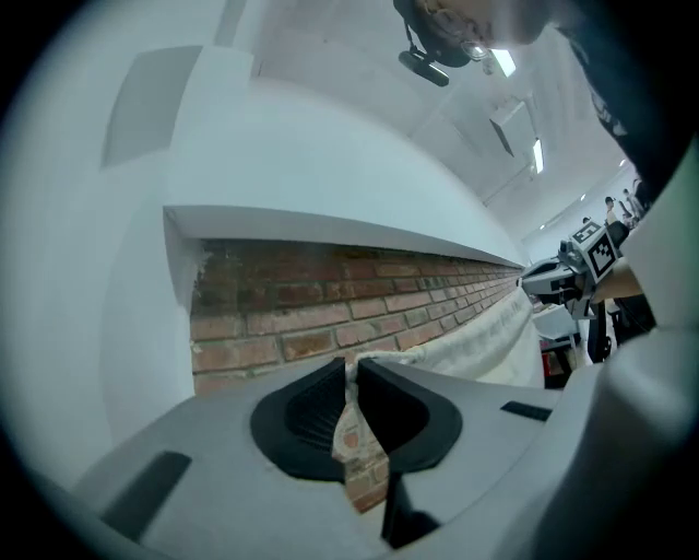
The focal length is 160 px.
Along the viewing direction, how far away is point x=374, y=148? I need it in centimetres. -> 68.5 cm
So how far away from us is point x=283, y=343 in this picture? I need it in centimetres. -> 32.1 cm
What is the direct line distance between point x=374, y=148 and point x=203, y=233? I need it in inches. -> 32.0 in
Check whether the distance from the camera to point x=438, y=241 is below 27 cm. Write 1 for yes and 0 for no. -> 0
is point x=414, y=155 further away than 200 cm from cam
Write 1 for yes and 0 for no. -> 0
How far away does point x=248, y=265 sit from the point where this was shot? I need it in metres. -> 0.357 m
